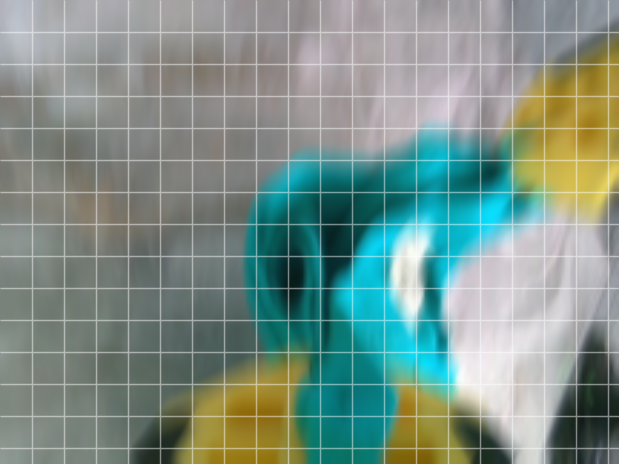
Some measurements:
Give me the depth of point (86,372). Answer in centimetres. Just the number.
19.2
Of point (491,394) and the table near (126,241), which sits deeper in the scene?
point (491,394)
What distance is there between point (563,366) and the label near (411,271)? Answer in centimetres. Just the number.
45.6
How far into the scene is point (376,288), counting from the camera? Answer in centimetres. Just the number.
11.1
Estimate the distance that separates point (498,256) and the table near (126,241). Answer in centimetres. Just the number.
37.0
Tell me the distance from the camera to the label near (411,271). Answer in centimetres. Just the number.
13.8
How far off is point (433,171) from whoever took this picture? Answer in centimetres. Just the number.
13.5
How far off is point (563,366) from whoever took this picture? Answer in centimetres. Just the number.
46.8
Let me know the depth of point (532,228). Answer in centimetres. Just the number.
46.4
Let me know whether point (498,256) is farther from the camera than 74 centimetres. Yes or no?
no
